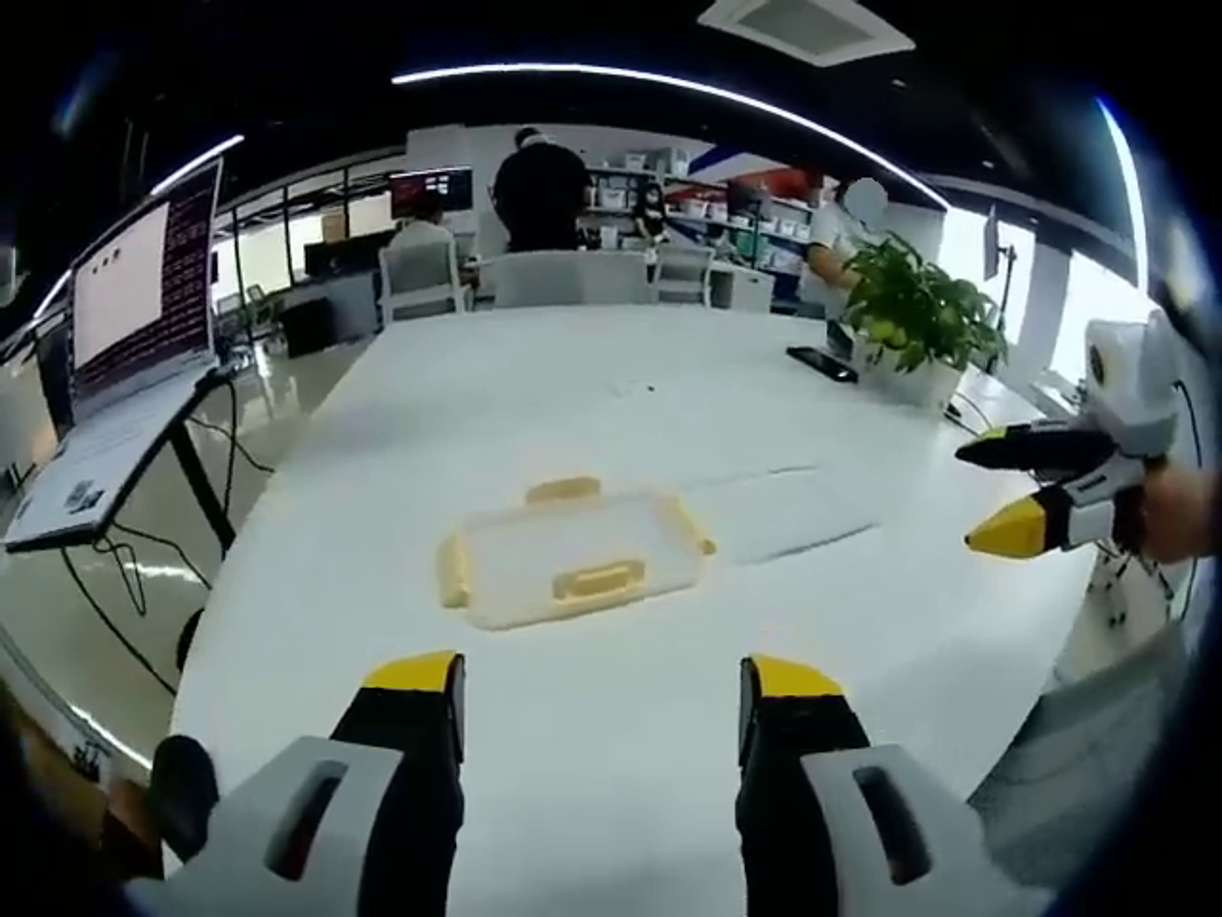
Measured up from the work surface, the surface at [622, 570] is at 0.029 metres.
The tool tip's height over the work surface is 0.110 metres.
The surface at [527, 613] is 0.000 metres above the work surface.
